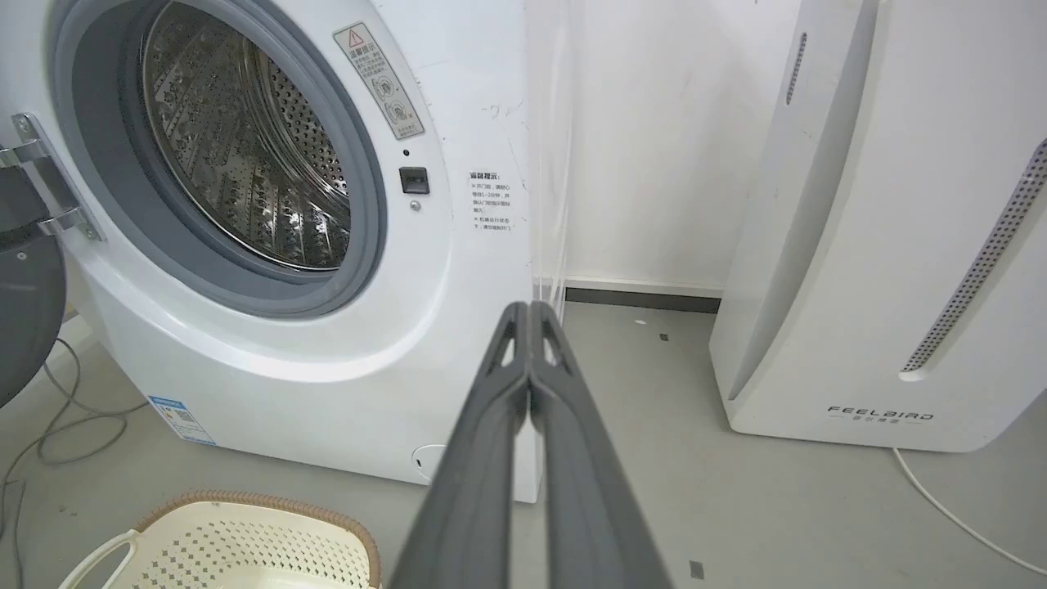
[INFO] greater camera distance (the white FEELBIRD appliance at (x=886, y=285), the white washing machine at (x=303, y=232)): white washing machine
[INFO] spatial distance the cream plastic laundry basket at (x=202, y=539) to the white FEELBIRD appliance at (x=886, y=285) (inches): 34.1
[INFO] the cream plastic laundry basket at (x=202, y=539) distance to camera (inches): 18.7
